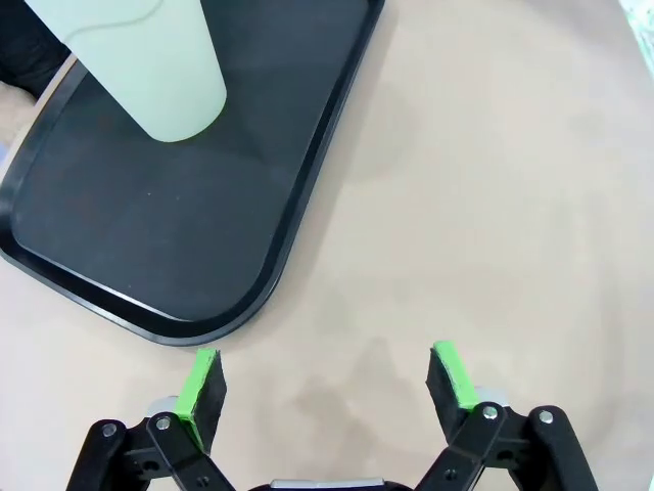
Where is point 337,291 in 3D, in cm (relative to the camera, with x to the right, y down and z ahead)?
(0.6, 2.1, 19.8)

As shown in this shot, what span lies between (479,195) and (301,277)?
0.383ft

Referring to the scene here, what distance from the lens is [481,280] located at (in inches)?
7.66

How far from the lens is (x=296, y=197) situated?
21.0 cm

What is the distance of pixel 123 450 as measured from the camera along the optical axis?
0.08 metres

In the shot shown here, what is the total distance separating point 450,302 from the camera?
19.2 cm

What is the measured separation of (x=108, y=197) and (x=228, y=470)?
188mm

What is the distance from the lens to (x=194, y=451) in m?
0.08

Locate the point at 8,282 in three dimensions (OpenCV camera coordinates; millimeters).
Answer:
(-248, 24, 211)

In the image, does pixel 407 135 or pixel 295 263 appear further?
pixel 407 135

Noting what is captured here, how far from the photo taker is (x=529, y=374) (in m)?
0.18

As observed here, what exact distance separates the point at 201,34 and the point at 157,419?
191mm

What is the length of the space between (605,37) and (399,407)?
1.324 feet

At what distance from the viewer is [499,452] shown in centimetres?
9.0

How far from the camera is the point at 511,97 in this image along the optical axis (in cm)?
23.1

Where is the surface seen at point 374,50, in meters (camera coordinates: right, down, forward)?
(0.036, -0.151, 0.249)

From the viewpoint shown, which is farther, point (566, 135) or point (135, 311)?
point (566, 135)

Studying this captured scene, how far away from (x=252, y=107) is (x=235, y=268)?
4.36 inches

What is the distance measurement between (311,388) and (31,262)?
0.21 m

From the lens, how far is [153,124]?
210mm

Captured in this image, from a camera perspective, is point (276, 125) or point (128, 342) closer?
point (128, 342)
